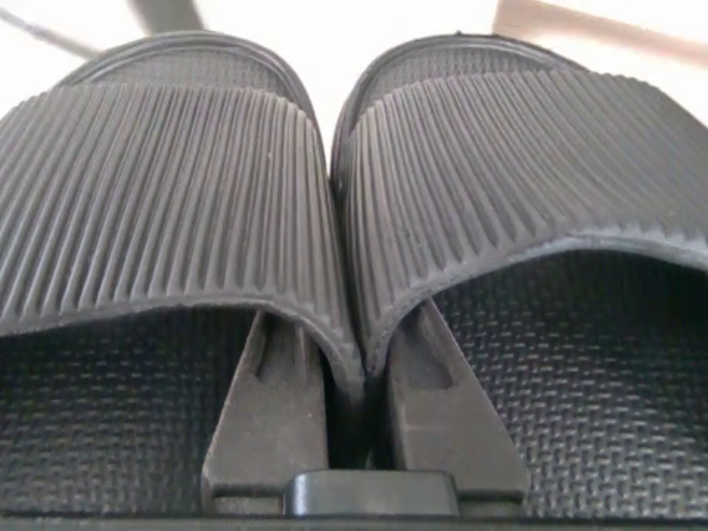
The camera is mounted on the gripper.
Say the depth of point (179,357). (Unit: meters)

0.098 meters

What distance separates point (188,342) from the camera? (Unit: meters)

0.099 meters

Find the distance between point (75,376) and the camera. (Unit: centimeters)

9.5 centimeters

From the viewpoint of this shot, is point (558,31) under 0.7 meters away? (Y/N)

Y

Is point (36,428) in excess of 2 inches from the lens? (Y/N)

Y

